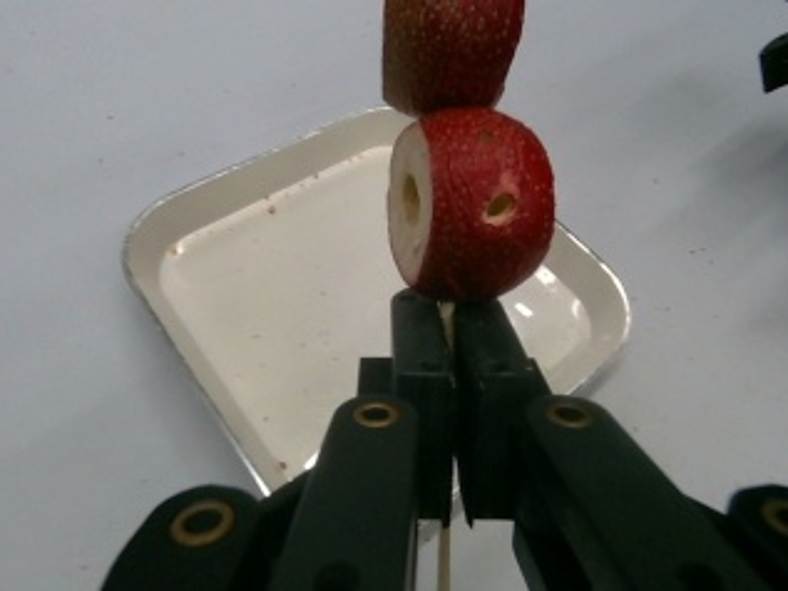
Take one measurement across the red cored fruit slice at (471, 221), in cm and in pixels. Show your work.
Physical span ≈ 3.1 cm
Edge pixels: (471, 110), (471, 299)
Apparent span = 299 - 110 = 189 px
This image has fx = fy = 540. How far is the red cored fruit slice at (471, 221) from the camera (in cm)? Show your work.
Distance = focal length * physical span / apparent span = 540 * 3.1 / 189 = 8.9 cm
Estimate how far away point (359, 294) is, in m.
0.211
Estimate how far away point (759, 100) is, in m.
0.317
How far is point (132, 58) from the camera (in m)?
0.275
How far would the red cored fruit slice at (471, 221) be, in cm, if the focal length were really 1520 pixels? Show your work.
Distance = focal length * physical span / apparent span = 1520 * 3.1 / 189 = 24.9 cm
